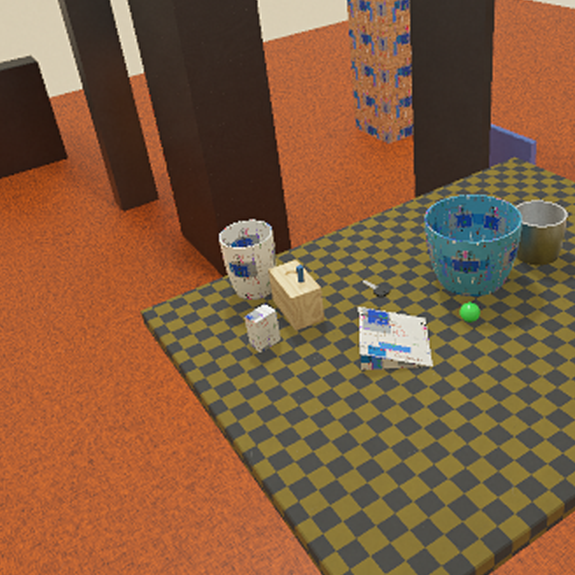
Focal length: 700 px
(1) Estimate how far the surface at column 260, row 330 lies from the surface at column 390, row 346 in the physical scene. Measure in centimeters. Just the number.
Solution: 18.1
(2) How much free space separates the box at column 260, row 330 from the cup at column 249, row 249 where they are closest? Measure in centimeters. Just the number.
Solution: 8.2
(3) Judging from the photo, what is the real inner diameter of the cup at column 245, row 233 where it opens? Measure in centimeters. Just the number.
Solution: 7.9
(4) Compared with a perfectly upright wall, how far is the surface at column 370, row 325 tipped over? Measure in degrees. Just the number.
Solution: 74
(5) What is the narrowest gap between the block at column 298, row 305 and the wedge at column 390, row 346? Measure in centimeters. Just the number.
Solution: 5.3
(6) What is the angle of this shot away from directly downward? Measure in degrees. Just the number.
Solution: 55
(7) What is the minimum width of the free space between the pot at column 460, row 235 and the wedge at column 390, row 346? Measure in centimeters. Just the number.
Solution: 7.2
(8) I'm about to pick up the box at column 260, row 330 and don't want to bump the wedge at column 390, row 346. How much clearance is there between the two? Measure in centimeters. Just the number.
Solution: 11.5
